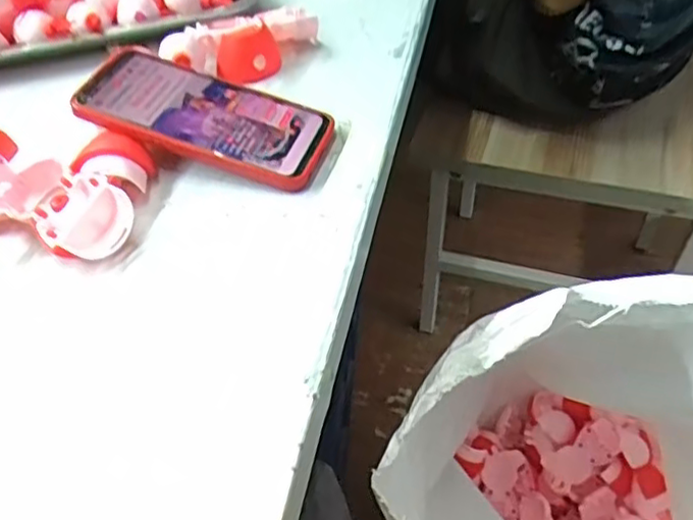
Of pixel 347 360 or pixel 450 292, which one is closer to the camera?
pixel 347 360

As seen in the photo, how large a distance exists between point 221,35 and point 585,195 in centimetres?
55.2

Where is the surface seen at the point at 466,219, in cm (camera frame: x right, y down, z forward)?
(25.2, -8.5, 140.1)

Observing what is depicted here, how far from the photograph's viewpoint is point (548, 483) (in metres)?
0.863

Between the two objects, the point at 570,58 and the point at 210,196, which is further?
the point at 570,58

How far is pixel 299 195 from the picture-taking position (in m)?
0.424

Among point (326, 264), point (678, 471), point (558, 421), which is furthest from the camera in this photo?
point (558, 421)

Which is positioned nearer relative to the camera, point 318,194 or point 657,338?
point 318,194

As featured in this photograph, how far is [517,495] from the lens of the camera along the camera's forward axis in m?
0.872

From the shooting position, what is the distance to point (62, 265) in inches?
15.59

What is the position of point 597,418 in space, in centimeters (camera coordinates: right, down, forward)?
(31.7, 20.0, 84.0)

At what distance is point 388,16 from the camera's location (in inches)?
22.59

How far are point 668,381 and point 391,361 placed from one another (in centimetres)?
58.4

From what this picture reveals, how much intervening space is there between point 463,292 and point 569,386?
1.596 feet

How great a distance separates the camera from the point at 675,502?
0.801 m

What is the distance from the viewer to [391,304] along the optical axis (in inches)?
50.47

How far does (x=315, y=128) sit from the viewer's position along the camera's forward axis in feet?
1.476

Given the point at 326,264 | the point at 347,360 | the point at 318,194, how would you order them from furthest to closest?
the point at 347,360
the point at 318,194
the point at 326,264

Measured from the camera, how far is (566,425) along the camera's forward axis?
873 mm

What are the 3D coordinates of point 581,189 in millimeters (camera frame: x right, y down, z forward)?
(304, -92, 862)

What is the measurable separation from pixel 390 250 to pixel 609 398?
60.9cm

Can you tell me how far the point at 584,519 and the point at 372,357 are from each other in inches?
17.96

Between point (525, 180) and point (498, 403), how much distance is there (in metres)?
0.318
